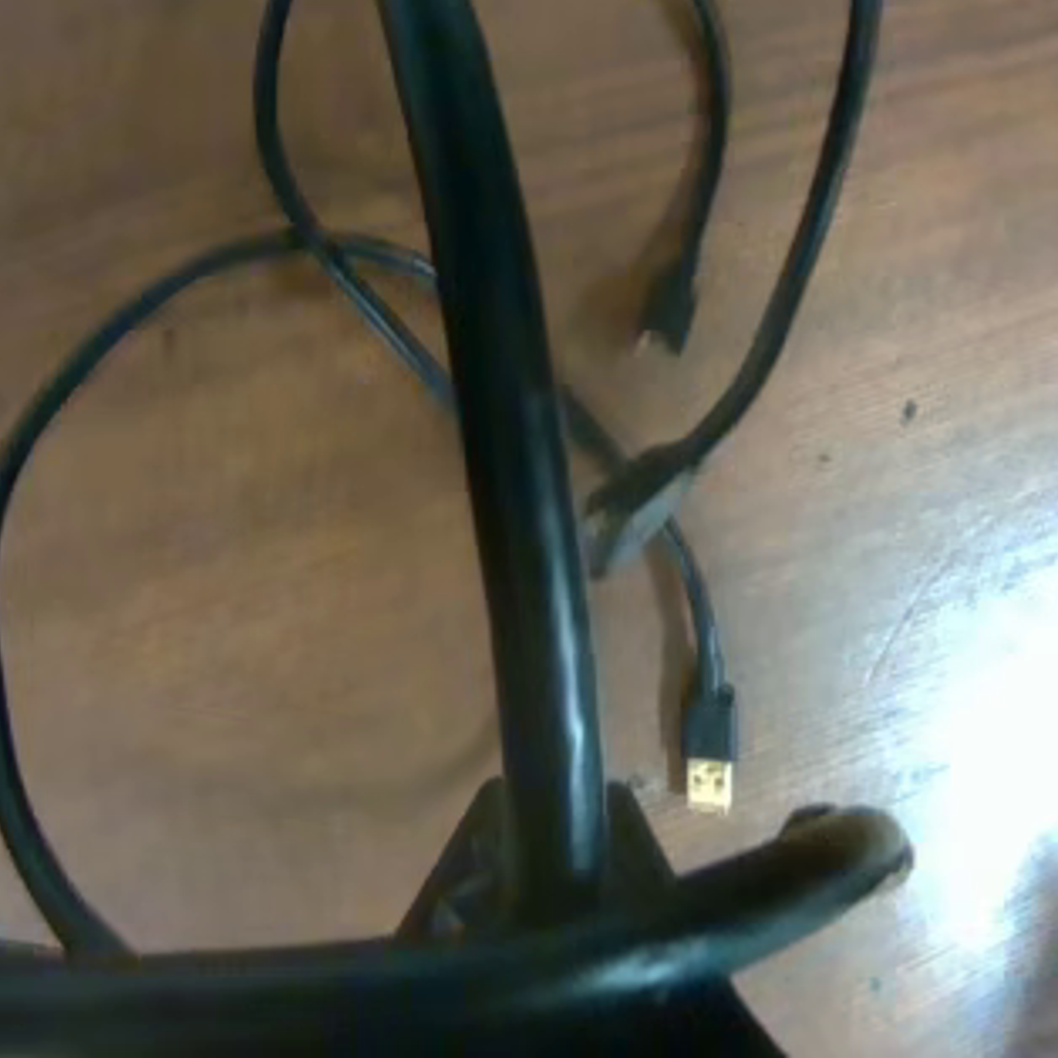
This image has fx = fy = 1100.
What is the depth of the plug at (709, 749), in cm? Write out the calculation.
Real size ≈ 3.3 cm
Edge pixels: (709, 692), (709, 810)
Size in the image = 810 - 692 = 118 px
Distance = focal length · real size / size in the image = 1100 · 3.3 / 118 = 30.8 cm
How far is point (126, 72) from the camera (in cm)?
28.6
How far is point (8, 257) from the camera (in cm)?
27.8
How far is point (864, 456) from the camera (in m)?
0.32
